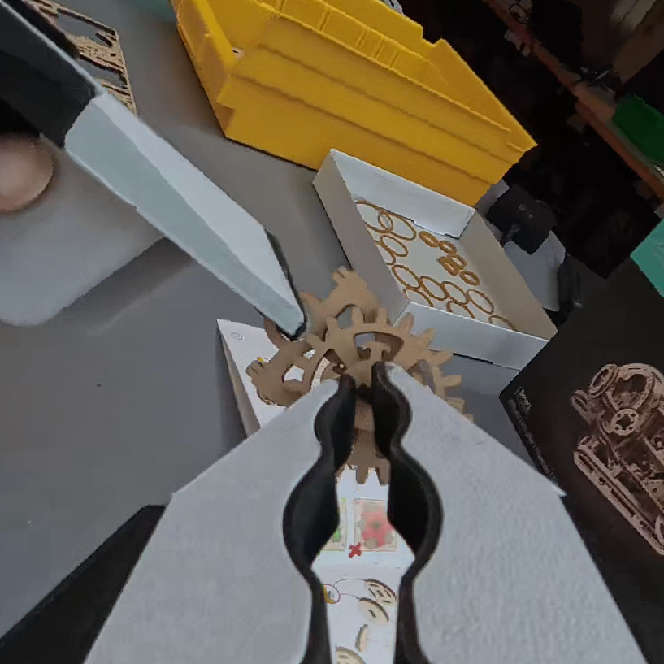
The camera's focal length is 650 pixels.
What distance separates the surface at [142, 587] from the surface at [73, 105]?

11.0 centimetres.

Work out how far the surface at [142, 587] is from the camera's viewpoint.

7.9 centimetres.

So how far away from us is the surface at [540, 105] in this picture?

263.4 centimetres.

Which one's further back, the surface at [514, 413] or the surface at [73, 105]?

The surface at [514, 413].

